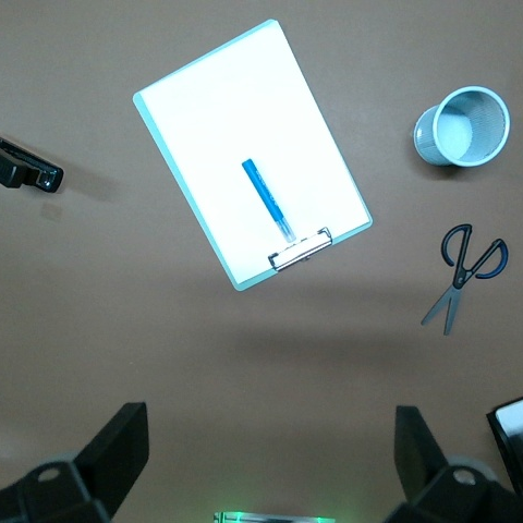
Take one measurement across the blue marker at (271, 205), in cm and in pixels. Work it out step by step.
Real size ≈ 12.6 cm
Endpoints: (246, 161), (292, 241)
Size in the image = √((292 − 246)² + (241 − 161)²) = 92 px
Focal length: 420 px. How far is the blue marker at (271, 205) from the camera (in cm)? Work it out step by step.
Distance = focal length × real size ÷ size in the image = 420 × 12.6 ÷ 92 = 57.5 cm
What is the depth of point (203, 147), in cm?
58.4
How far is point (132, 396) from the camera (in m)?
0.645
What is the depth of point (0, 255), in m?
0.612
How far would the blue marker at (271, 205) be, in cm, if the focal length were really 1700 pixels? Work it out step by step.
Distance = focal length × real size ÷ size in the image = 1700 × 12.6 ÷ 92 = 232.8 cm
